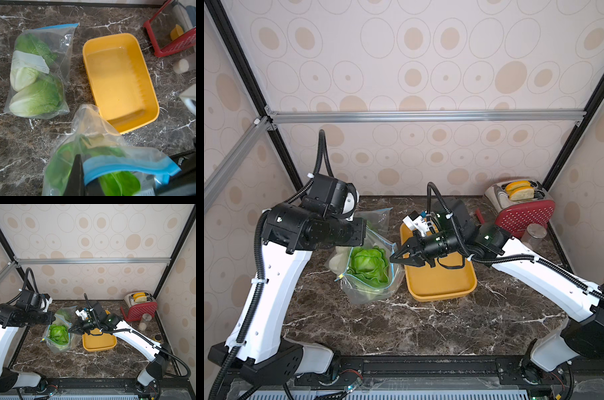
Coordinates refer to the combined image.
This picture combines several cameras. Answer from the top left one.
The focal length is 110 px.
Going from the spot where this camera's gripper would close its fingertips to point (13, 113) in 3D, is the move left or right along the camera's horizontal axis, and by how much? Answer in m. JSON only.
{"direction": "left", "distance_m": 0.257}

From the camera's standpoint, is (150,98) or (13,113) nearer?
(13,113)

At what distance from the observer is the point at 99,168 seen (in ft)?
0.227

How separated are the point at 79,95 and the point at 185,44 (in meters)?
0.533

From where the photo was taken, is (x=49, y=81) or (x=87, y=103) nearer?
(x=49, y=81)

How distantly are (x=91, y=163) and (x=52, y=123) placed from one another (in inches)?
14.71

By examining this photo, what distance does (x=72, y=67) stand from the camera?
456mm

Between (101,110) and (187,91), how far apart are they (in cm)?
34.8

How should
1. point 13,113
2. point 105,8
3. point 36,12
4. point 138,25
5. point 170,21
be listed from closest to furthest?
point 13,113 → point 36,12 → point 170,21 → point 105,8 → point 138,25

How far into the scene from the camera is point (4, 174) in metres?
0.335

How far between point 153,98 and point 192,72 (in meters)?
0.350

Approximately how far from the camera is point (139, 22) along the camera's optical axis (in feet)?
1.958

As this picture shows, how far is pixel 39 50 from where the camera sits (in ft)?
1.060

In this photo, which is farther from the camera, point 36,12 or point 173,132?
point 173,132

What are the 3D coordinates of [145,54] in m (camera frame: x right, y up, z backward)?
(0.230, 0.200, -0.583)

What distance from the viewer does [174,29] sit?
1.625 ft

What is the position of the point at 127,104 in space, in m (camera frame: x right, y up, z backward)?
(0.128, -0.026, -0.513)

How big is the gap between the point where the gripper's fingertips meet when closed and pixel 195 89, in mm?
132

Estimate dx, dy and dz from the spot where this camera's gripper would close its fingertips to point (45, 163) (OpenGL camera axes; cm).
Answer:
(-18.0, -17.6, -28.7)

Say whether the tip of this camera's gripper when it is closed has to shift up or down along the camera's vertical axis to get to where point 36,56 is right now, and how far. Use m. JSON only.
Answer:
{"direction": "up", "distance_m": 0.172}

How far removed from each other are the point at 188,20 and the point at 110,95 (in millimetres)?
385

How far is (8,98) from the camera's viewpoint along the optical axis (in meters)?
0.360

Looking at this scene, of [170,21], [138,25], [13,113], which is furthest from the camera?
[138,25]

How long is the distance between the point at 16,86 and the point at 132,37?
1.566 ft

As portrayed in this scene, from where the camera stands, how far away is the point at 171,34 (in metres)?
0.510

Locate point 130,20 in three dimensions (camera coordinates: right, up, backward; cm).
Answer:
(15.7, 36.7, -58.0)

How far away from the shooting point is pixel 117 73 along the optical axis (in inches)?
20.26
